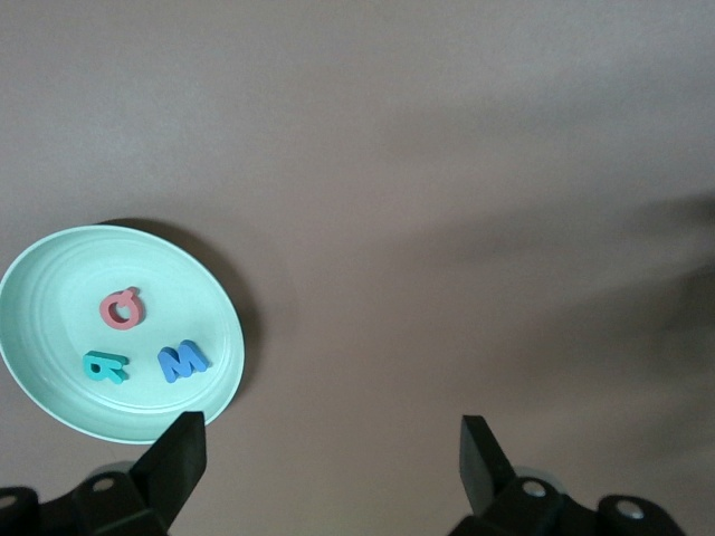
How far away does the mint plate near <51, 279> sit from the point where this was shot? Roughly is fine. Looks like 35 cm.
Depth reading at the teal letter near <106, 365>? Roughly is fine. The depth is 37 cm.
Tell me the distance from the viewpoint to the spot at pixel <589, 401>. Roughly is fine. It's about 41 cm away.
